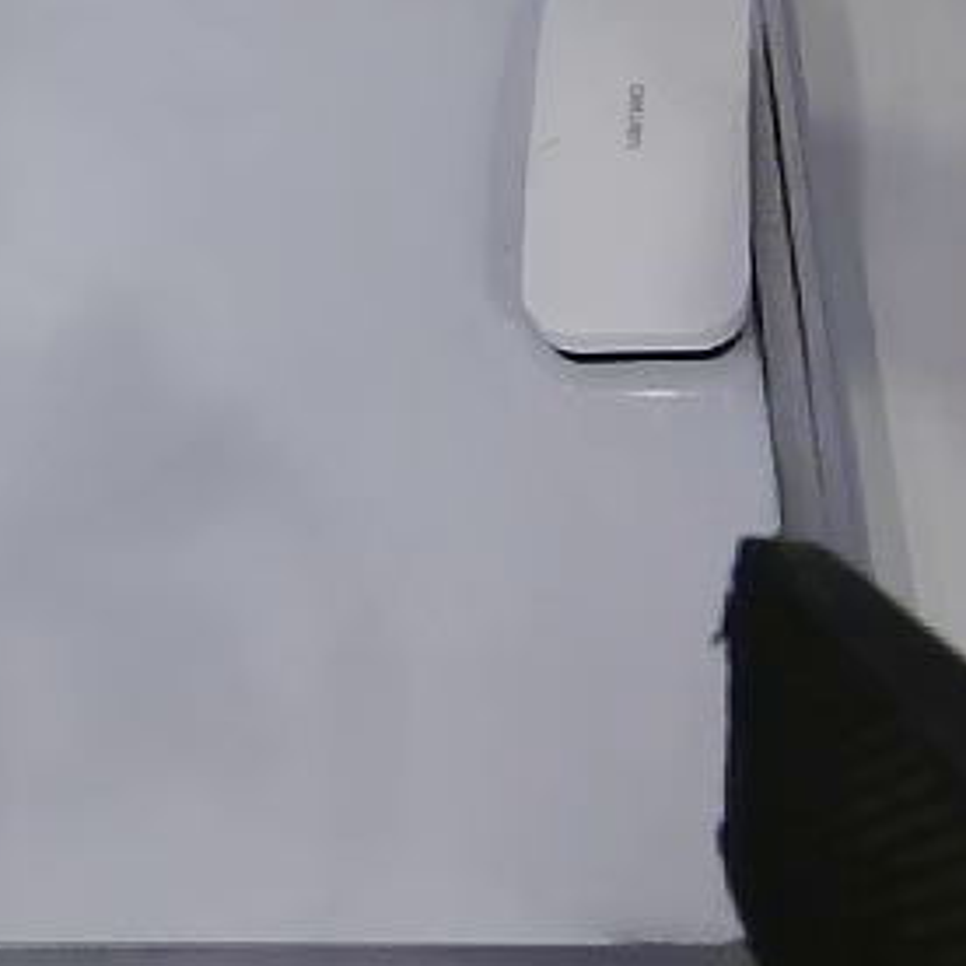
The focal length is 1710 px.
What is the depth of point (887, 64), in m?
0.509
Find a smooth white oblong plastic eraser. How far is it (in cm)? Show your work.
Position in the image: (635, 215)
Edge pixels: (530, 159), (747, 159)
Apparent span = 747 − 530 = 217 px
Real span ≈ 6.1 cm
Depth = focal length × real span / apparent span = 1710 × 6.1 / 217 = 48.1 cm
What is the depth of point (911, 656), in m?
0.098
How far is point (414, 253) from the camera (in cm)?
51.8
